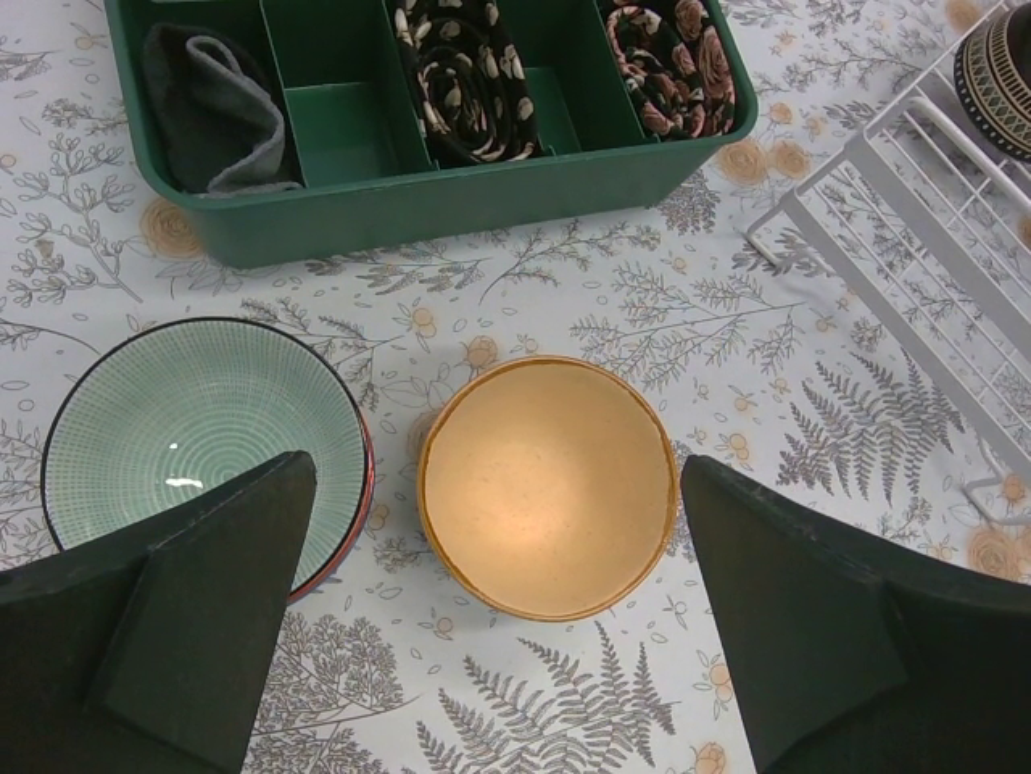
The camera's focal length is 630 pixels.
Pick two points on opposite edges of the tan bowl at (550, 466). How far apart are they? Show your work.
True span ≈ 10.9 cm
Edges: (547, 358), (547, 620)
Span in pixels = 620 - 358 = 262 px
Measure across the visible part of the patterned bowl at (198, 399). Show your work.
True span ≈ 11.3 cm
Edges: (59, 412), (370, 484)
Span in pixels = √((370 - 59)² + (484 - 412)²) = 319 px
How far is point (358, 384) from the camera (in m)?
0.336
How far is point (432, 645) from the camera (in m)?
0.314
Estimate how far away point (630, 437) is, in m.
0.286
